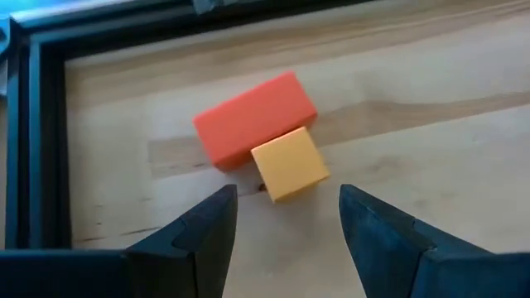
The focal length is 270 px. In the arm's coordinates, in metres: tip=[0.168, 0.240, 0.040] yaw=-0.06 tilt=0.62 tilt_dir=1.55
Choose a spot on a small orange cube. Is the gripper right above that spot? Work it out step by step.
Small orange cube: at (289, 164)
Going straight down, the gripper lands at: (287, 206)
Gap right in the picture ≈ 0.000 m
Gap up in the picture ≈ 0.019 m
Picture right, in the arm's axes = (cos(yaw), sin(yaw)) = (cos(-0.06), sin(-0.06)) = (0.998, -0.060)
Picture up, in the arm's axes = (-sin(yaw), cos(yaw)) = (0.060, 0.998)
Move = gap right × picture right + gap up × picture up = 0.000 × (0.998, -0.060) + 0.019 × (0.060, 0.998) = (0.001, 0.019) m
Goal = tip + move = (0.168, 0.240) + (0.001, 0.019) = (0.169, 0.259) m
Length of the move = √(0.001² + 0.019²) = 0.019 m
Lined up (within 0.02 m)? 0.019 < 0.02, so yes
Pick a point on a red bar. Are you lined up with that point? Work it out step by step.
Red bar: at (254, 118)
Going straight down, the gripper lands at: (287, 206)
Gap right in the picture ≈ -0.018 m
Gap up in the picture ≈ 0.043 m
Picture right, in the arm's axes = (cos(yaw), sin(yaw)) = (cos(-0.06), sin(-0.06)) = (0.998, -0.060)
Picture up, in the arm's axes = (-sin(yaw), cos(yaw)) = (0.060, 0.998)
Move = gap right × picture right + gap up × picture up = -0.018 × (0.998, -0.060) + 0.043 × (0.060, 0.998) = (-0.015, 0.044) m
Goal = tip + move = (0.168, 0.240) + (-0.015, 0.044) = (0.153, 0.284) m
Length of the move = √((-0.015)² + 0.044²) = 0.046 m
Lined up (within 0.02 m)? 0.046 ≥ 0.02, so no
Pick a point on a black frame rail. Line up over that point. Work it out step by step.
Black frame rail: at (34, 141)
Going straight down, the gripper lands at: (287, 206)
Gap right in the picture ≈ -0.147 m
Gap up in the picture ≈ 0.036 m
Picture right, in the arm's axes = (cos(yaw), sin(yaw)) = (cos(-0.06), sin(-0.06)) = (0.998, -0.060)
Picture up, in the arm's axes = (-sin(yaw), cos(yaw)) = (0.060, 0.998)
Move = gap right × picture right + gap up × picture up = -0.147 × (0.998, -0.060) + 0.036 × (0.060, 0.998) = (-0.145, 0.045) m
Goal = tip + move = (0.168, 0.240) + (-0.145, 0.045) = (0.023, 0.285) m
Length of the move = √((-0.145)² + 0.045²) = 0.152 m
Lined up before moving (within 0.02 m)? 0.152 ≥ 0.02, so no
